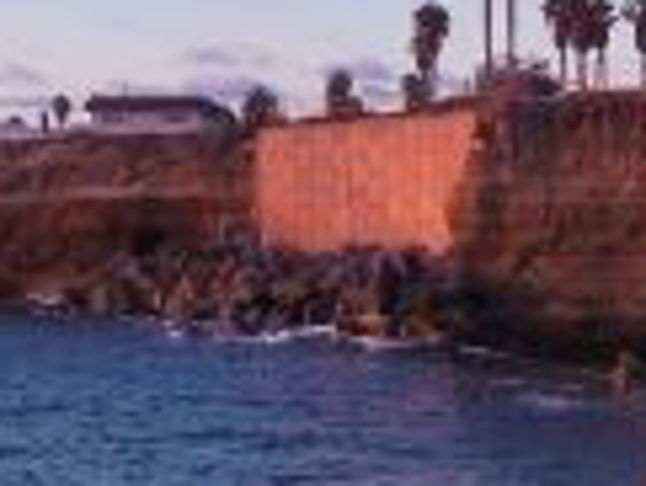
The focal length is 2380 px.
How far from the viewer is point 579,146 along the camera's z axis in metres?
75.5

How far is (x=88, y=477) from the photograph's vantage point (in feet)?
134

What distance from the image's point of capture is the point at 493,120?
3068 inches

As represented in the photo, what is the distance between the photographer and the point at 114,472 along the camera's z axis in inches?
1637

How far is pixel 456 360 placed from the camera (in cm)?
6706

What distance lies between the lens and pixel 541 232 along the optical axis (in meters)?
76.2

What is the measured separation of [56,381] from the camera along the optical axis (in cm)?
6116

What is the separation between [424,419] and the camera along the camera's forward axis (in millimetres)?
50465

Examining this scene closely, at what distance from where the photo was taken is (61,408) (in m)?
53.8
